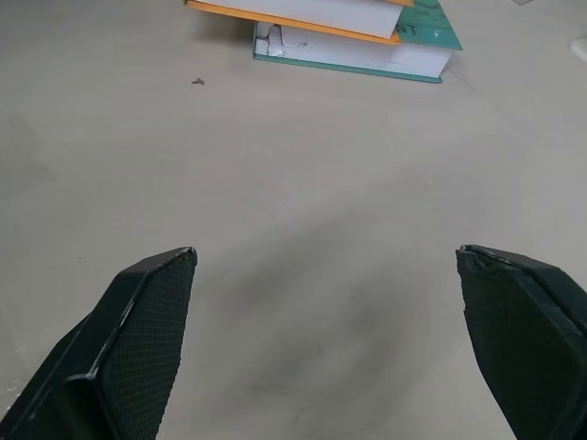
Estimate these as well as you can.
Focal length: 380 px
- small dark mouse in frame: no
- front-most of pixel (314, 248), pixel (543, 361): pixel (543, 361)
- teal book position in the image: (374, 45)
